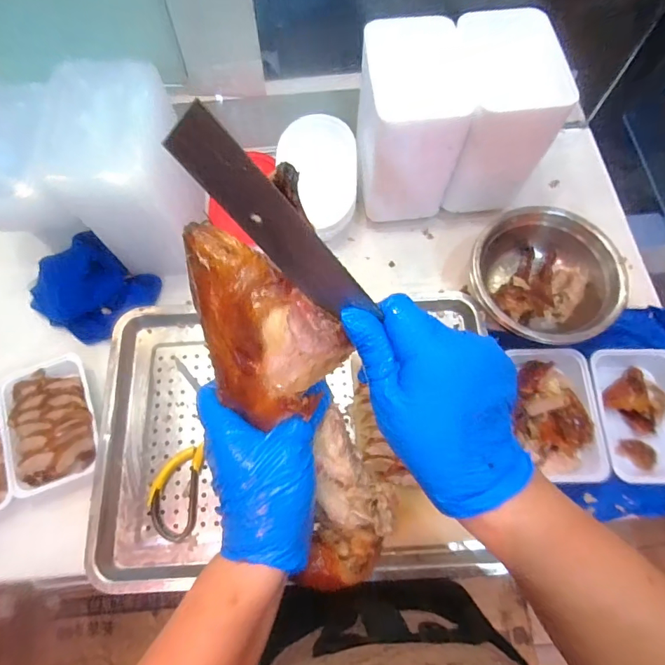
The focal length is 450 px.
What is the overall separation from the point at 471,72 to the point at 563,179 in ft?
0.948

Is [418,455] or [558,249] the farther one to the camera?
[558,249]

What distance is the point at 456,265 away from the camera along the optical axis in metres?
0.683

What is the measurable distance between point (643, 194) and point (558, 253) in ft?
4.397

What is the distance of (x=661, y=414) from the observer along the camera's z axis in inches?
22.94

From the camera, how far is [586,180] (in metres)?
0.722

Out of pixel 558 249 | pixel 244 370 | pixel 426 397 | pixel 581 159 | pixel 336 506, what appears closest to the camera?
pixel 426 397

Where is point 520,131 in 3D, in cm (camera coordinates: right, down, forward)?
(22.5, -24.0, 54.7)

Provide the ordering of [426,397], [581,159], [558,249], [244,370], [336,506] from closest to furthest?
1. [426,397]
2. [244,370]
3. [336,506]
4. [558,249]
5. [581,159]

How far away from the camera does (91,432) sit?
0.569m

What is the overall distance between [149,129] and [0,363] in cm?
40.9

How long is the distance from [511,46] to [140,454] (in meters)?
0.668

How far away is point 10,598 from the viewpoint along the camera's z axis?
1.051 m

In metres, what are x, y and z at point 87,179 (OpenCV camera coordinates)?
(-0.303, -0.188, 0.551)

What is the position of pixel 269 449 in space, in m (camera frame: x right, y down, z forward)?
(-0.039, 0.073, 0.278)

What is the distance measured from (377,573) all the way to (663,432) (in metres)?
0.402

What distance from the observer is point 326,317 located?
26.9 cm

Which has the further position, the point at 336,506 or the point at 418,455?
the point at 336,506

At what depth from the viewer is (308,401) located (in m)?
0.286

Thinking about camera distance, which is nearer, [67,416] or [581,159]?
[67,416]

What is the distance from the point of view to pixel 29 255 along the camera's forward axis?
702 millimetres

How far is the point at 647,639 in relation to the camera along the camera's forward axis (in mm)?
245

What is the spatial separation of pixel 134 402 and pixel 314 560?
35.3 cm
